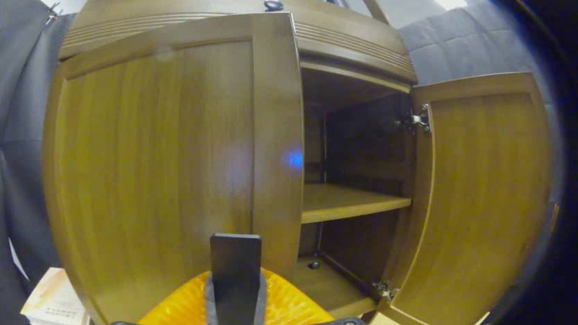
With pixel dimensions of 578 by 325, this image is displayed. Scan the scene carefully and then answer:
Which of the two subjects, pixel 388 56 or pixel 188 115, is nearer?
pixel 188 115

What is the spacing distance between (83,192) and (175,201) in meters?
0.104

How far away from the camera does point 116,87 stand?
138 millimetres

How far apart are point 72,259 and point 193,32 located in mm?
300

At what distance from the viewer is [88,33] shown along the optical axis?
0.482 feet

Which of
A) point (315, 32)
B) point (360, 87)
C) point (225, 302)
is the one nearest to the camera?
point (225, 302)

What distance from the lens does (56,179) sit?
0.423 ft

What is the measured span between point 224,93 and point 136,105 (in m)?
0.076

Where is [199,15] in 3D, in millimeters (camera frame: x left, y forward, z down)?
(97, 208, -218)

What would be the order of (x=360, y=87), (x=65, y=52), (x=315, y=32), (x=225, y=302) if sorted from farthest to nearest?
(x=360, y=87), (x=315, y=32), (x=65, y=52), (x=225, y=302)

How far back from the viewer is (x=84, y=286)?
13.6 centimetres

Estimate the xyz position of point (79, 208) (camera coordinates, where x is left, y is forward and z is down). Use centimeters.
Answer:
(19.7, 13.6, 5.2)

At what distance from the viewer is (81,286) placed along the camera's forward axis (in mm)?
135

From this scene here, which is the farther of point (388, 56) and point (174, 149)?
point (388, 56)

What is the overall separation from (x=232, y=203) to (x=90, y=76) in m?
0.199

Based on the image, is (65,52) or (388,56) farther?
(388,56)

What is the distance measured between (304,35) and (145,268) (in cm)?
36.1

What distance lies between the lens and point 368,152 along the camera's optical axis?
49.0 centimetres

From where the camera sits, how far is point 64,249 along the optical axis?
0.129 m

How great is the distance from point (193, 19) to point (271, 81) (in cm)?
18.0

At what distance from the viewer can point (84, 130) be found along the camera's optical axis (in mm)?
136

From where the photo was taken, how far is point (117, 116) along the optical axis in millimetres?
140

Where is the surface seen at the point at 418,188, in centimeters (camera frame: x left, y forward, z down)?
(-23.6, 34.3, 4.9)
